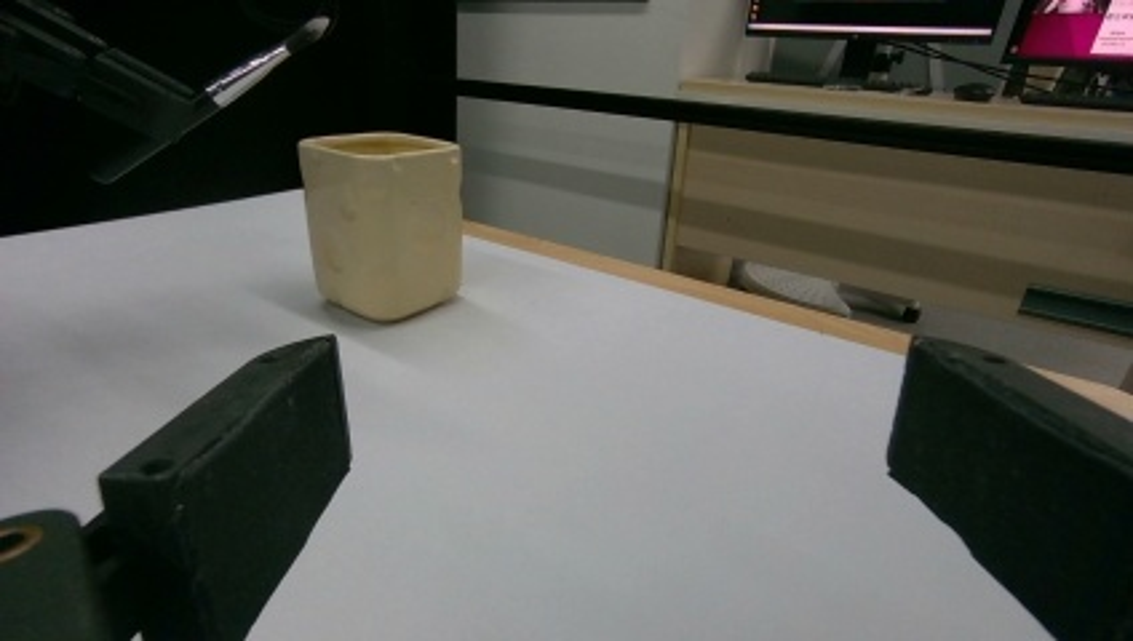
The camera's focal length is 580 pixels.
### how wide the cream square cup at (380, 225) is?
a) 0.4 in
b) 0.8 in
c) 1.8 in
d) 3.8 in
d)

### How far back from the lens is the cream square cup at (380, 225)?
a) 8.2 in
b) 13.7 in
b)

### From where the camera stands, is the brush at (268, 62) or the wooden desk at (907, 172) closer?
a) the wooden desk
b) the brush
b)

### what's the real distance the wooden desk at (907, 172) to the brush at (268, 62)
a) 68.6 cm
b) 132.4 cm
b)

